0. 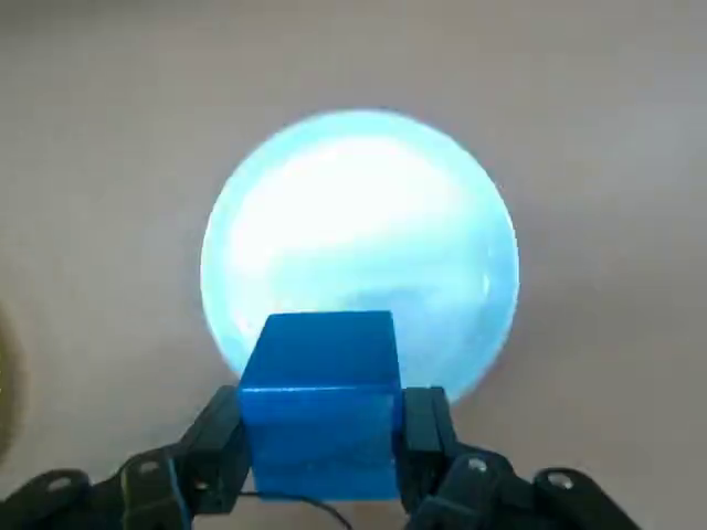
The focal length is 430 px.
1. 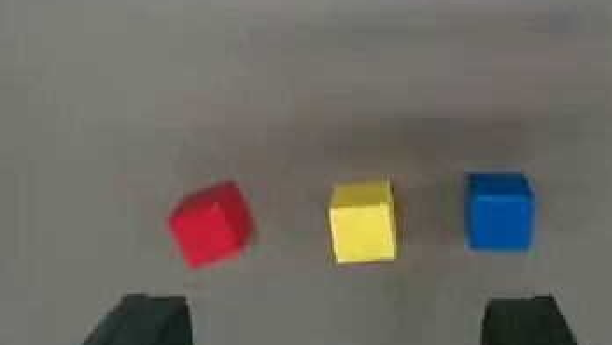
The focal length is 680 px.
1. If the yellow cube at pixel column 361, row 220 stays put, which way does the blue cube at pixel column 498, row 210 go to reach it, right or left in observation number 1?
Left
